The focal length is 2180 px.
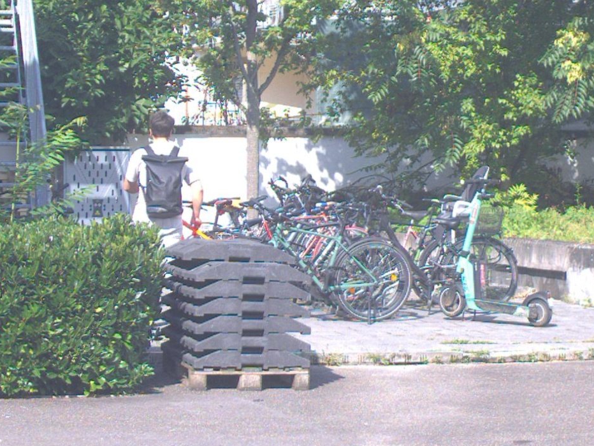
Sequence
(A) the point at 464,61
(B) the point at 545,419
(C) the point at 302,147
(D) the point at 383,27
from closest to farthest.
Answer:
1. (B) the point at 545,419
2. (A) the point at 464,61
3. (D) the point at 383,27
4. (C) the point at 302,147

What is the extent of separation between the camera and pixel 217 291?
14.5m

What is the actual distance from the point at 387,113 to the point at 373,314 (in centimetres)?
964

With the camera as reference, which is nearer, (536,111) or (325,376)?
(325,376)

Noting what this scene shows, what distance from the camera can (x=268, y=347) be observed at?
47.4ft

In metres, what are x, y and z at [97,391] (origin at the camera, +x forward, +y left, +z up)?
(14.02, 1.28, -1.07)

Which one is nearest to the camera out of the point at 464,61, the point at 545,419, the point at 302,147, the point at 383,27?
the point at 545,419

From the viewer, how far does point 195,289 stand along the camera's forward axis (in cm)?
1513

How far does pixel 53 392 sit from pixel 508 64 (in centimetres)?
1065

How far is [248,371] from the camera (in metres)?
14.4

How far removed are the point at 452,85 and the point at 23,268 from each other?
35.6 ft

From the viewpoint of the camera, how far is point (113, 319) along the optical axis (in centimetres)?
1392

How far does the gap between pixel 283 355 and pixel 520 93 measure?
35.6ft

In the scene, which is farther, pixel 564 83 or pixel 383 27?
pixel 383 27

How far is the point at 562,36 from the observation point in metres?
24.8

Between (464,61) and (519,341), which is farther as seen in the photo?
(464,61)

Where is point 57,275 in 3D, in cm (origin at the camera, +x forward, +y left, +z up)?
(1376, 151, -33)

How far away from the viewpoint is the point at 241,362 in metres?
14.4

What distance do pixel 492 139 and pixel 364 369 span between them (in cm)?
808

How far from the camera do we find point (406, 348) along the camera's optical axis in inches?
653

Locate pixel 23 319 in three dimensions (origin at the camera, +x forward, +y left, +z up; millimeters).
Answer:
(13635, 1705, -600)

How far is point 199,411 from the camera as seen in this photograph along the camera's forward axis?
13.4 m

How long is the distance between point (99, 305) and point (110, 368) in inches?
16.1
